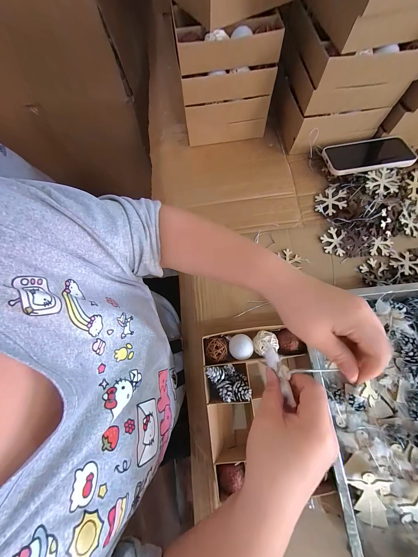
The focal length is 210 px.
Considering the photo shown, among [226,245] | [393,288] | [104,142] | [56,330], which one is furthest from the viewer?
[104,142]

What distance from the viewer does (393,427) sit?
0.30 meters

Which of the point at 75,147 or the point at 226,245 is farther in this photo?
the point at 75,147

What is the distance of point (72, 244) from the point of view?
199 mm

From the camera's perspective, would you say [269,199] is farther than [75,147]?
No

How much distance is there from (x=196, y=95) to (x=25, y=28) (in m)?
0.58

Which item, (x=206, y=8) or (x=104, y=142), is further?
(x=104, y=142)

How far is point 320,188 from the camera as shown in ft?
1.39

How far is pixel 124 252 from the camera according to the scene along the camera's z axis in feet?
0.78

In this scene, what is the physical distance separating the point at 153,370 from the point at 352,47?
51.6 centimetres

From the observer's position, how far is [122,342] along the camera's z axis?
236mm

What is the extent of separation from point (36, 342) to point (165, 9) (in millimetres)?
973

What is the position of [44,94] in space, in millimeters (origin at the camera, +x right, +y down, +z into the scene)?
(-560, -626, 723)

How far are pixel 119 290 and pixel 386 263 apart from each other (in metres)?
0.45

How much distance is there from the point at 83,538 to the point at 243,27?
615mm

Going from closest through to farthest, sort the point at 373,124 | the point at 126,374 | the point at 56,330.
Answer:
the point at 56,330
the point at 126,374
the point at 373,124

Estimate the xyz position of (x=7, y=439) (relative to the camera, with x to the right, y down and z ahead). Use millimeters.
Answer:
(-132, 105, 139)

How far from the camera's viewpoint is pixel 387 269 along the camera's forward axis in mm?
383

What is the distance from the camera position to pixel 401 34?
0.966 ft

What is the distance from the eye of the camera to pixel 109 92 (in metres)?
0.65

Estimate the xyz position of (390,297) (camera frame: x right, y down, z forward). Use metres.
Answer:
(0.286, 0.031, 0.336)

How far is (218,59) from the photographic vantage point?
0.34m

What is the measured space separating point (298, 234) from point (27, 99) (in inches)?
40.71
